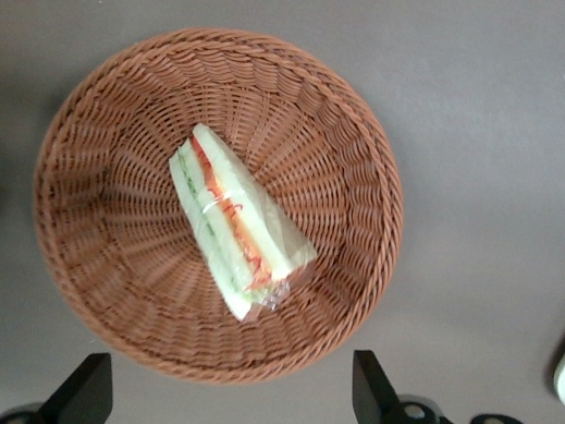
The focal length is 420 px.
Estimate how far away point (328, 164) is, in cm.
36.5
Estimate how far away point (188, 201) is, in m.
0.315
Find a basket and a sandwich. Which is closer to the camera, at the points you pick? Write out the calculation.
Basket: at (83, 142), depth: about 33.6 cm
Sandwich: at (237, 222), depth: about 28.5 cm
Compare the depths: 28.5 < 33.6
Closer to the camera: sandwich
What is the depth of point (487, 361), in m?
0.431
